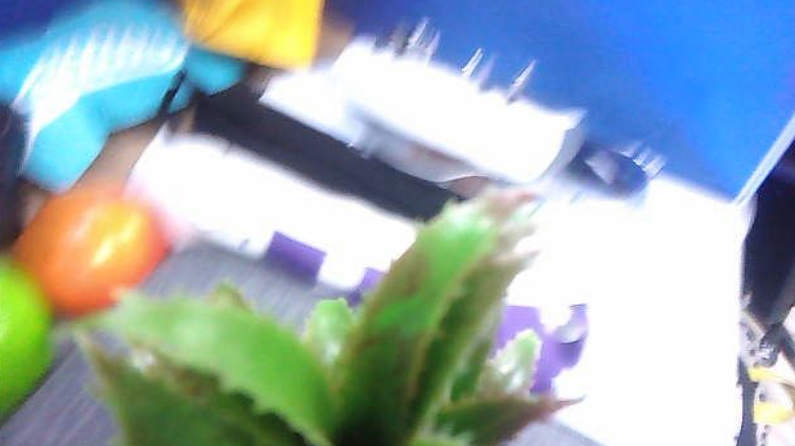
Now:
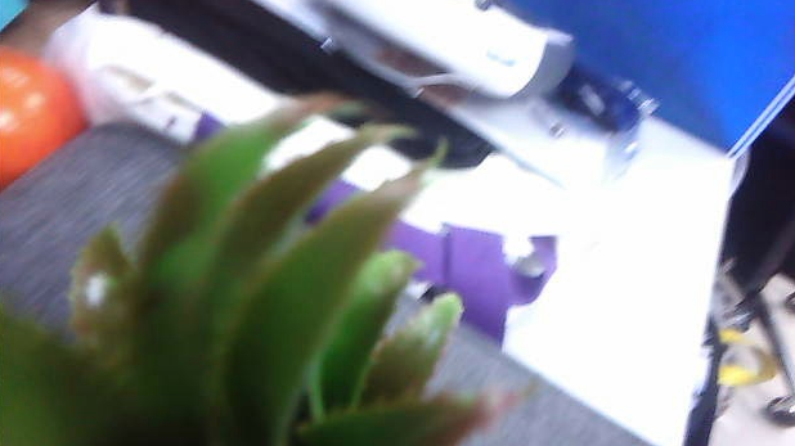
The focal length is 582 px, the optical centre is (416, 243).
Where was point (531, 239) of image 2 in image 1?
[568, 307]
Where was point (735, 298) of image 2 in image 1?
[758, 333]
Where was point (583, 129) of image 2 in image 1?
[596, 195]
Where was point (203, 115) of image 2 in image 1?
[275, 232]
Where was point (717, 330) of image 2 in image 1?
[746, 368]
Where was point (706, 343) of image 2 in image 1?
[739, 383]
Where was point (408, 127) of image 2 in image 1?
hidden
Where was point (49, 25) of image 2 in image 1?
[126, 158]
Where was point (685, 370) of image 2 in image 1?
[722, 419]
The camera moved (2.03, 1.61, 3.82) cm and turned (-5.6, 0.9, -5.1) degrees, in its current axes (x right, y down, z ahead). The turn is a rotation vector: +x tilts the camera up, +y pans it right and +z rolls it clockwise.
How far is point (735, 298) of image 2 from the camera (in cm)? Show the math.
Same point in image 1: (758, 333)
Lens distortion: small
Without the rotation = (758, 333) rotated by (5.6, -0.9, 5.1) degrees = (735, 304)
Parallax in y = 304 - 298 = 6 px, too small to triangulate
Depth ~ 143.0 cm
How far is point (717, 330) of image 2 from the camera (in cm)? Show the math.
Same point in image 1: (746, 368)
Lens distortion: small
Without the rotation = (746, 368) rotated by (5.6, -0.9, 5.1) degrees = (719, 336)
Parallax in y = 336 - 330 = 6 px, too small to triangulate
Depth ~ 92.2 cm
